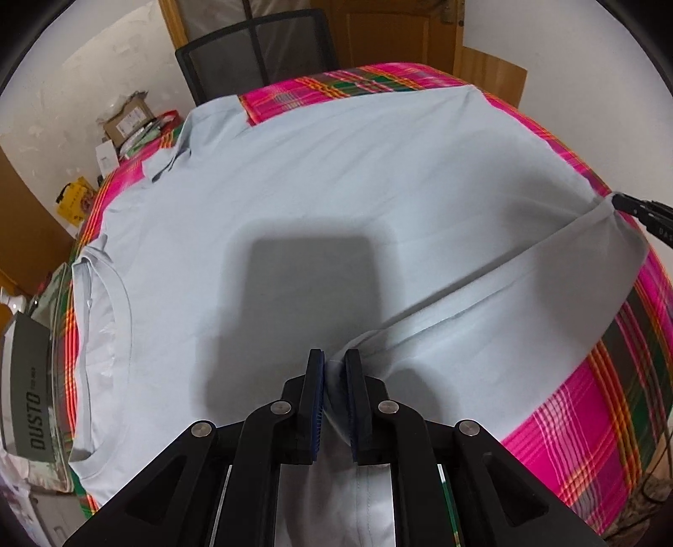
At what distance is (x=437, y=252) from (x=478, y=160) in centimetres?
13.3

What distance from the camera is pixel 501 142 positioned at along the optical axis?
22.2cm

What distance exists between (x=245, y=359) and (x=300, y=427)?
0.250ft

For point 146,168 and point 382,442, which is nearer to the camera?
point 382,442

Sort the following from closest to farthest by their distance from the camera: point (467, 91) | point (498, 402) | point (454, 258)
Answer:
point (498, 402) < point (454, 258) < point (467, 91)

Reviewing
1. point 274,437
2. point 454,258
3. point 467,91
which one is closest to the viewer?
point 274,437

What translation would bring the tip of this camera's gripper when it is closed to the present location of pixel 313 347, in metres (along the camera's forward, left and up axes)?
(0.006, 0.012, 0.004)

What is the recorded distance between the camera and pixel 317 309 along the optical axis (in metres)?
0.147

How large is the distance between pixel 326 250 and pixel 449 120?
242 mm

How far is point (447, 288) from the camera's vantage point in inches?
5.68

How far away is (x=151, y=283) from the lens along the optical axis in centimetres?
17.0

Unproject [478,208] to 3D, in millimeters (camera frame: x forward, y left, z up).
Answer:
(172, -110, 63)

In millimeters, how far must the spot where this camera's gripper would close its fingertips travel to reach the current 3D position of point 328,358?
4

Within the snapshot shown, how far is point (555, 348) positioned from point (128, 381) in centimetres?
28.6

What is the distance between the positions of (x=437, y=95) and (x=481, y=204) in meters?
0.248

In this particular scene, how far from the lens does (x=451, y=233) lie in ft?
0.533

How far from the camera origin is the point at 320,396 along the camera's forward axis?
0.295ft

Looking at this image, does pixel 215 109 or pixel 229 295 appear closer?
pixel 229 295

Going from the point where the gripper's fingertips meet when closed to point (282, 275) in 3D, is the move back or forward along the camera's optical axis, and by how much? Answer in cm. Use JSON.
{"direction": "forward", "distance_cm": 2.9}

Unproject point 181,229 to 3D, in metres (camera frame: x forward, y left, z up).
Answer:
(0.192, 0.134, 0.051)

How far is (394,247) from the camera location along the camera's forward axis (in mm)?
160

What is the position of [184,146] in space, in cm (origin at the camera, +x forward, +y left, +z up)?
(25.1, 19.2, 18.1)

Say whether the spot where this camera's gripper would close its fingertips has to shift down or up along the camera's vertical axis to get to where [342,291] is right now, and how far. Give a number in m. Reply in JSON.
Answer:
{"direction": "up", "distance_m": 0.033}

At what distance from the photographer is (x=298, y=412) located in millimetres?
77

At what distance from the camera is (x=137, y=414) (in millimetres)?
122

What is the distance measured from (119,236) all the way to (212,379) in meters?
0.212

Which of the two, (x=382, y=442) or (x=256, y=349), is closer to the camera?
(x=382, y=442)
